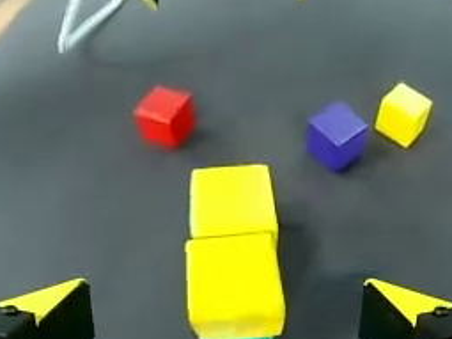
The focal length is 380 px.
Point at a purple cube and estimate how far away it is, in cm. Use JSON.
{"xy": [337, 130], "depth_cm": 24.2}
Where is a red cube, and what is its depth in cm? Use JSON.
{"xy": [163, 114], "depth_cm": 26.0}
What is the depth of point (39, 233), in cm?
23.1
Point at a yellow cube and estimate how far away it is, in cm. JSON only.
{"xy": [234, 291], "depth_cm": 11.4}
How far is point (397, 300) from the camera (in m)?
0.081
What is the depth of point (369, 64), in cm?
33.6
